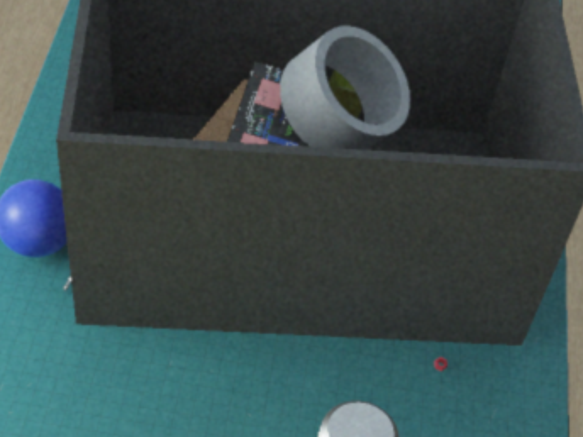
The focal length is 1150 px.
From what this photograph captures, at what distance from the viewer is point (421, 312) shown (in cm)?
95.0

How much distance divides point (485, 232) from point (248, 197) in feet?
0.60

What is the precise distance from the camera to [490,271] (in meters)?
0.91

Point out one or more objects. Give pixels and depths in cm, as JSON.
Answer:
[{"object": "ball", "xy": [31, 219], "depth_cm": 95.7}]

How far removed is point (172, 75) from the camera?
109.0 centimetres

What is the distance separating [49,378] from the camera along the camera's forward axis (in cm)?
92.7

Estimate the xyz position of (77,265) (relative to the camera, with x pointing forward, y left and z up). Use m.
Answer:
(0.902, 0.167, -0.036)

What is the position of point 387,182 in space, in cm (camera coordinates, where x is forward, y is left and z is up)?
(82.9, -6.9, 2.6)

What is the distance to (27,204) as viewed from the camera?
959mm

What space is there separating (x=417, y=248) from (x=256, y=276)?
0.13 metres

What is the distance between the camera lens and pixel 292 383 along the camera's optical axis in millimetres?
943

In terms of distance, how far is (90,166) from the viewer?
0.82 meters

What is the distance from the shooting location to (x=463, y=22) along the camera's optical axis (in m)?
1.04
